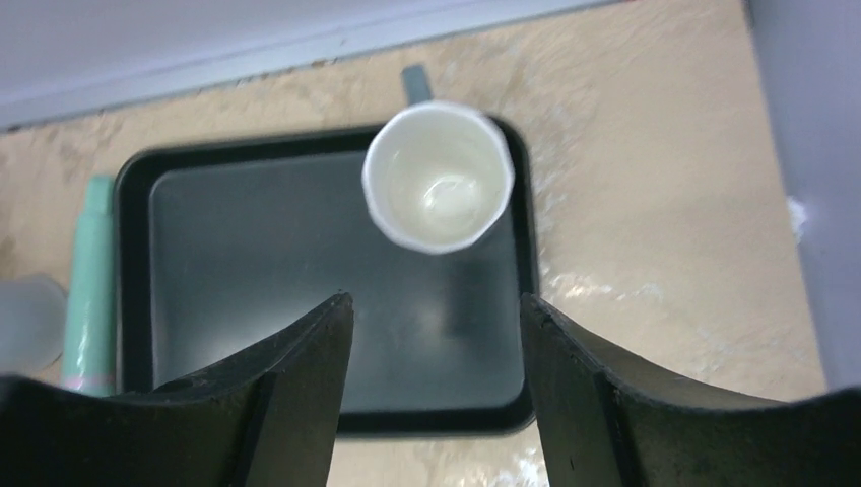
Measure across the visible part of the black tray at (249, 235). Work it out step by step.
Actual size ~ 34.0 cm
Edge pixels: (119, 285), (536, 275)
Apparent size = sqrt((536 - 119)**2 + (285 - 275)**2) = 417 px
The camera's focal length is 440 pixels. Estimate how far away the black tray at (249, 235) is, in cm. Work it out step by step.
Depth = focal length * actual size / apparent size = 440 * 34.0 / 417 = 35.9 cm
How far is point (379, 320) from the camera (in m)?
0.355
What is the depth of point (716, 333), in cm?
32.7
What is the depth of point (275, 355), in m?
0.090
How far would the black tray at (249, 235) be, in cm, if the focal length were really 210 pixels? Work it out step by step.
Depth = focal length * actual size / apparent size = 210 * 34.0 / 417 = 17.1 cm
